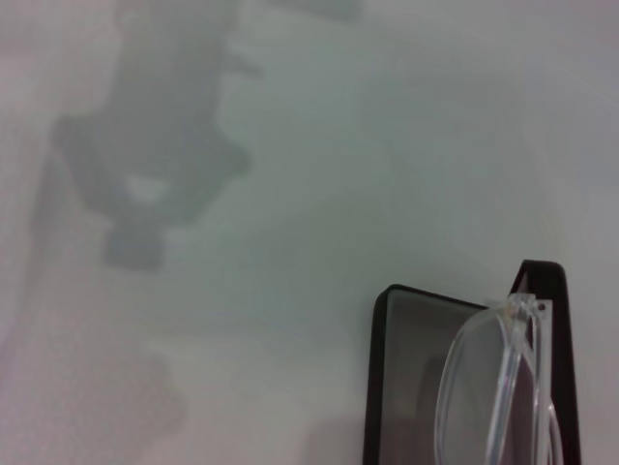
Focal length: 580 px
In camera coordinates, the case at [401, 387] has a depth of 11.3 inches.
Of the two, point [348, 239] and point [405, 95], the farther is point [405, 95].
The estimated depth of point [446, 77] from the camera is 15.8 inches.
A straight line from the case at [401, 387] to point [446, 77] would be 8.6 inches long.
